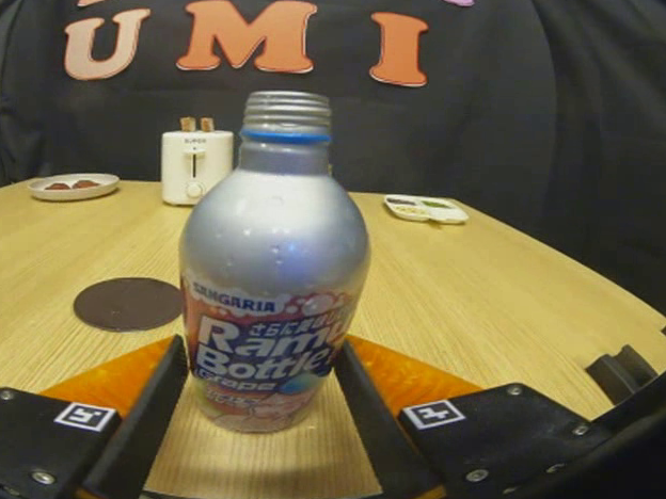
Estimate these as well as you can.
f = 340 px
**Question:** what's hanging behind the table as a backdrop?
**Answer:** a black cloth

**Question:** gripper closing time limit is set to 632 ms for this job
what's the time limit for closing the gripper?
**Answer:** 632 ms

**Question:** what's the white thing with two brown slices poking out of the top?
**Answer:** a toaster

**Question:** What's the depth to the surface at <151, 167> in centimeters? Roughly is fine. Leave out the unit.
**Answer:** 81

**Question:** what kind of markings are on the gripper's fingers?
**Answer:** black and white square tags

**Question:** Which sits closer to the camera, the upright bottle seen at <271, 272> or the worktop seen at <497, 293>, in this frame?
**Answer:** upright bottle

